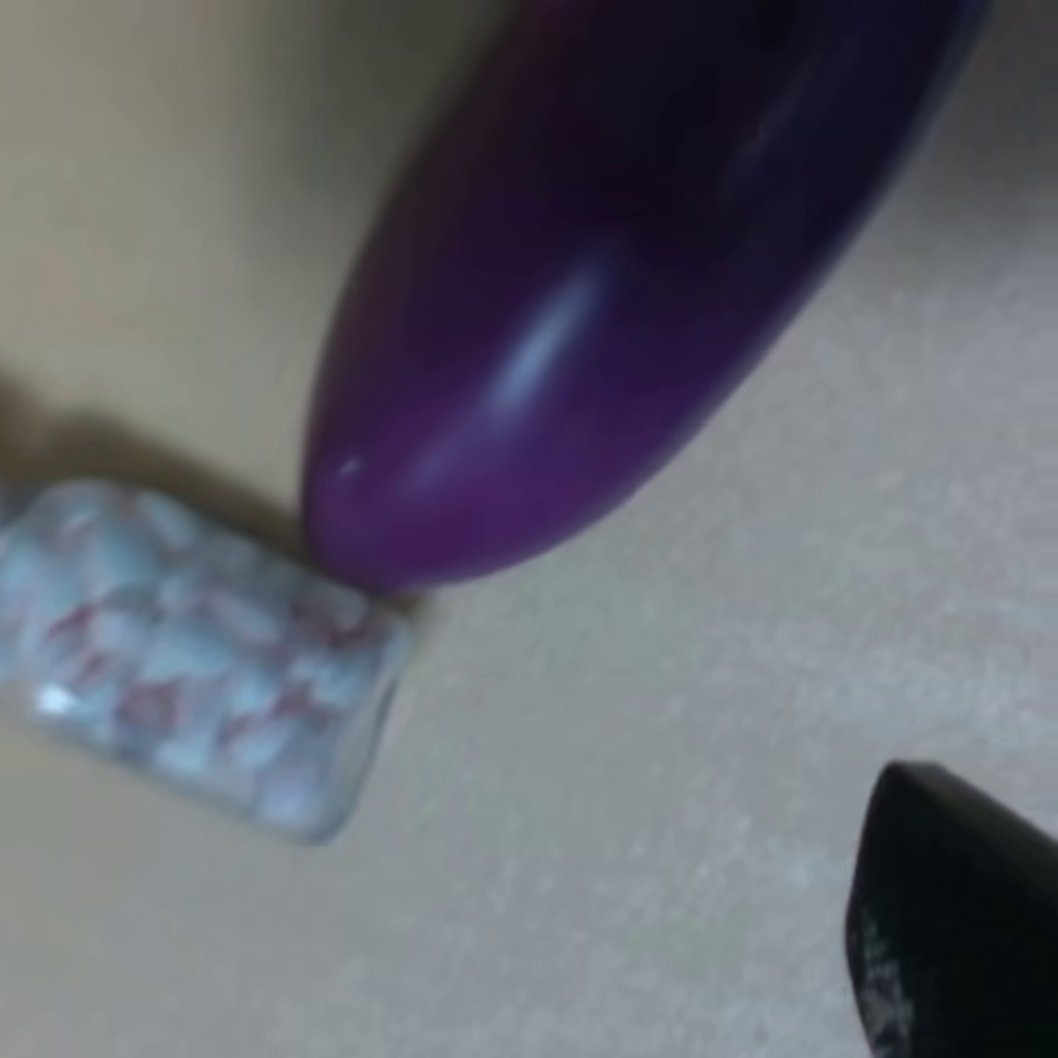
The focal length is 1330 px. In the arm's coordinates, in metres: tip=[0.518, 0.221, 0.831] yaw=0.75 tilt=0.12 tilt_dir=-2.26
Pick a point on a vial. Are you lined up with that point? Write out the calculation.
Vial: at (144, 653)
Spot straight below the gripper: (441, 565)
Error right in the image ≈ -0.042 m
Error up in the image ≈ -0.016 m
Image right, in the arm's axes = (cos(yaw), sin(yaw)) = (cos(0.75), sin(0.75)) = (0.732, 0.682)
Image up, in the arm's axes = (-sin(yaw), cos(yaw)) = (-0.682, 0.732)
Move = error right * image right + error up * image up = -0.042 * (0.732, 0.682) + (-0.016) * (-0.682, 0.732) = (-0.020, -0.040) m
New position = tip + move = (0.518, 0.221) + (-0.020, -0.040) = (0.498, 0.181) m
Length of the move = sqrt((-0.020)^2 + (-0.040)^2) = 0.045 m
Lined up (within 0.02 m)? 0.045 >= 0.02, so no
